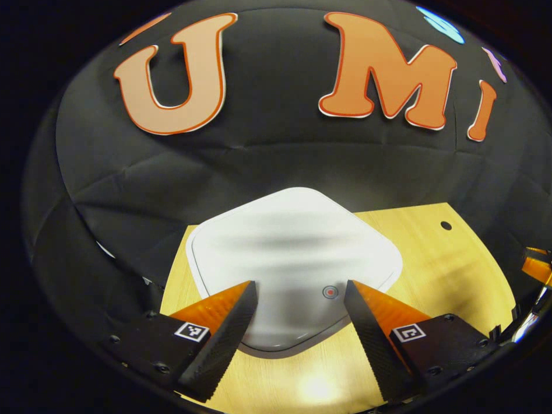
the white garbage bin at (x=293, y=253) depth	21.2 cm.
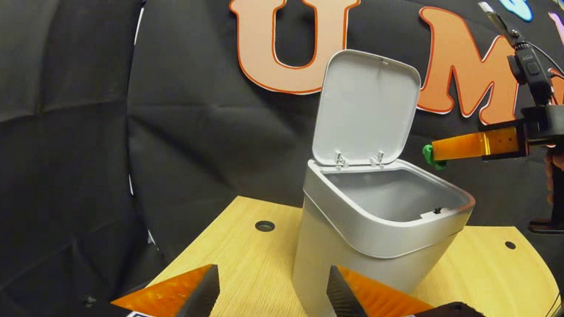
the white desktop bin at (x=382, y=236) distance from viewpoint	21.4 cm.
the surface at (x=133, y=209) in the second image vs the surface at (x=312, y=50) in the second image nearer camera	The surface at (x=312, y=50) in the second image.
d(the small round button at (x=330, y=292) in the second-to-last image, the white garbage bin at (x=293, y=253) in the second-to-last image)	6.9 cm.
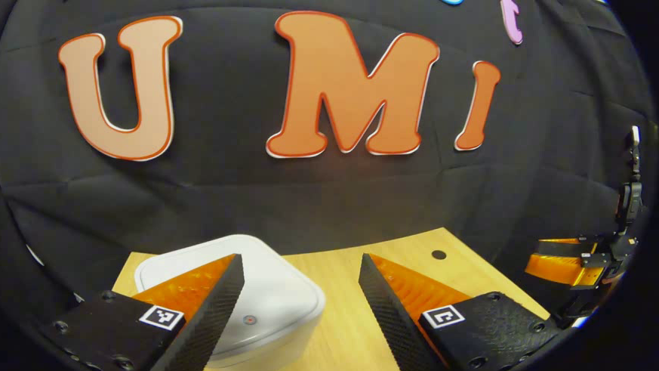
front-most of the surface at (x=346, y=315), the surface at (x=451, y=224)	The surface at (x=346, y=315).
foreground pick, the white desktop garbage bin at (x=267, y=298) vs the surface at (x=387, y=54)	The white desktop garbage bin at (x=267, y=298).
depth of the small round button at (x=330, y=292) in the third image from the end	16.3 cm.
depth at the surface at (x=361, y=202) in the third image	64.0 cm.
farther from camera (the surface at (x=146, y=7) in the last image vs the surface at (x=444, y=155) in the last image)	The surface at (x=444, y=155) in the last image.
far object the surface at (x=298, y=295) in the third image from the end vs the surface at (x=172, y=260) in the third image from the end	The surface at (x=172, y=260) in the third image from the end.
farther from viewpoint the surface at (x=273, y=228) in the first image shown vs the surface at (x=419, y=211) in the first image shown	The surface at (x=419, y=211) in the first image shown.
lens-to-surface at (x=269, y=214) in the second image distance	73.9 cm.
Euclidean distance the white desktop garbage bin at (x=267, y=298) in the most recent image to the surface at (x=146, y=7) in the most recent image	58.0 cm.
